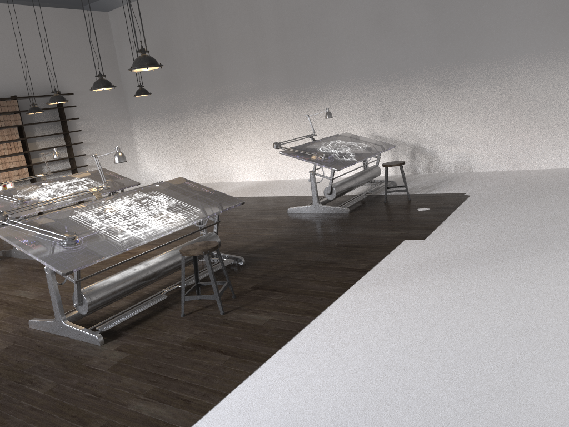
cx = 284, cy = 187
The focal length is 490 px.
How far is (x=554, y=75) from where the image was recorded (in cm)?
716

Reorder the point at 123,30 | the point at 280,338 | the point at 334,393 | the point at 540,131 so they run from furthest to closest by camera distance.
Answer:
the point at 123,30 > the point at 540,131 > the point at 280,338 > the point at 334,393

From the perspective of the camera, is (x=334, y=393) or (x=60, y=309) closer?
(x=334, y=393)

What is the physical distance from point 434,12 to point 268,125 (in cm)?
386

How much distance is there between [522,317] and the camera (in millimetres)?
3138

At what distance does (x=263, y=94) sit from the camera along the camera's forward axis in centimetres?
1005

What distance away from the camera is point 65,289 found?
506 cm

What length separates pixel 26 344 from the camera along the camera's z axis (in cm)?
385

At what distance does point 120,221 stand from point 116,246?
18.7 inches

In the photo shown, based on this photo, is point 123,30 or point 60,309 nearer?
point 60,309

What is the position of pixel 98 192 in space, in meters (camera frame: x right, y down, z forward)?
(-1.78, 0.05, 4.71)

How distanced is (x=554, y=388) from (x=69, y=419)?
2567 mm

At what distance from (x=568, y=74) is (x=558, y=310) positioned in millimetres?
5145

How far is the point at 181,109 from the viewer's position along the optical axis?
11.4 m

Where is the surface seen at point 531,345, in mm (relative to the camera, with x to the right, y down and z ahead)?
(1410, 900, 2810)

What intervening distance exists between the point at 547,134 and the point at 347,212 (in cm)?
341

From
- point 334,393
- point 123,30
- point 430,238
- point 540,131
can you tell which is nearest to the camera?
point 334,393

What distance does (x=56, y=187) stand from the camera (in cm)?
732

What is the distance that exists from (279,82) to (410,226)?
5174mm

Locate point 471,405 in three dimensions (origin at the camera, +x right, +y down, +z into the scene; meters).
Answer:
(0.90, 1.05, 2.38)

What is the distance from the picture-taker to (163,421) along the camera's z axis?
2.61m

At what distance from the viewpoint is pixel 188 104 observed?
11.2 m
